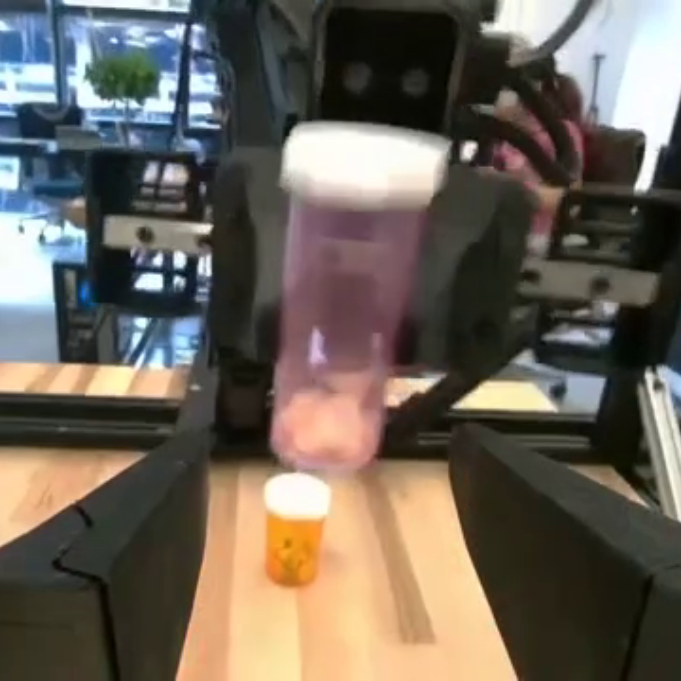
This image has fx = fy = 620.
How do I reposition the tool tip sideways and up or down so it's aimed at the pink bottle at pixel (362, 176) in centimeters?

right by 0.4, then up by 4.8

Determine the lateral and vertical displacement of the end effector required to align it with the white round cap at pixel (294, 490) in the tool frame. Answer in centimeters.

right by 0.3, then down by 18.3

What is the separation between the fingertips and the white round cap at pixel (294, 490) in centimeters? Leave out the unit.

32.4

